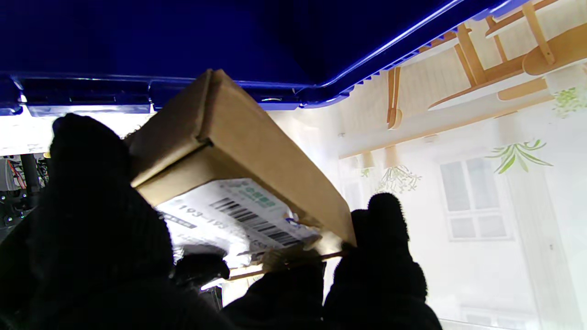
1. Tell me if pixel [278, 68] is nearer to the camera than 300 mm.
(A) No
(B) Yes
B
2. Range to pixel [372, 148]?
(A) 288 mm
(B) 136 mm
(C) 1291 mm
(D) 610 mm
D
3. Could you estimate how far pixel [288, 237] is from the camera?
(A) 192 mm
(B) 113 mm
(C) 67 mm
B
